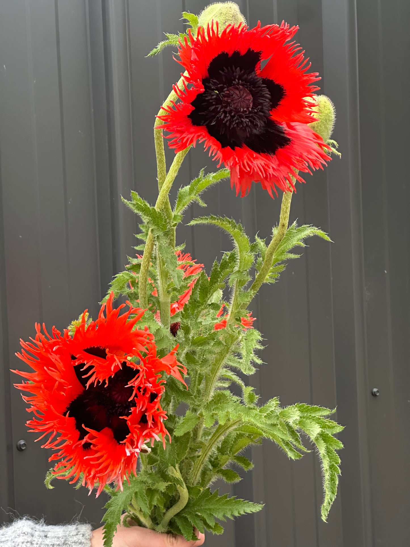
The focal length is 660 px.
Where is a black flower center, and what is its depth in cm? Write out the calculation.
Location: (239, 104)
Edge pixels: (215, 57), (268, 153)
Span in pixels = √((268 - 215)² + (153 - 57)²) = 110 px
Real span ≈ 8.1 cm
Distance from the camera = focal length × real span / span in pixels = 660 × 8.1 / 110 = 48.6 cm
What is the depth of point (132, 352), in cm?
47.9
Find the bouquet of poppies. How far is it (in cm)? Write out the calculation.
Location: (191, 305)
Edge pixels: (110, 542), (267, 25)
Span in pixels = √((267 - 110)² + (542 - 25)²) = 540 px
Real span ≈ 42.4 cm
Distance from the camera = focal length × real span / span in pixels = 660 × 42.4 / 540 = 51.8 cm
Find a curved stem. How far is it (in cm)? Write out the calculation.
Location: (168, 205)
Edge pixels: (141, 307), (181, 77)
Span in pixels = √((181 - 141)² + (307 - 77)²) = 233 px
Real span ≈ 18.8 cm
Distance from the camera = focal length × real span / span in pixels = 660 × 18.8 / 233 = 53.3 cm
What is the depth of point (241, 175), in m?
0.483
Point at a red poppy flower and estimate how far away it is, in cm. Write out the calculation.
Location: (97, 395)
Edge pixels: (97, 494), (112, 295)
Span in pixels = √((112 - 97)² + (494 - 295)²) = 200 px
Real span ≈ 14.4 cm
Distance from the camera = focal length × real span / span in pixels = 660 × 14.4 / 200 = 47.5 cm
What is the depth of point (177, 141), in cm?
46.6
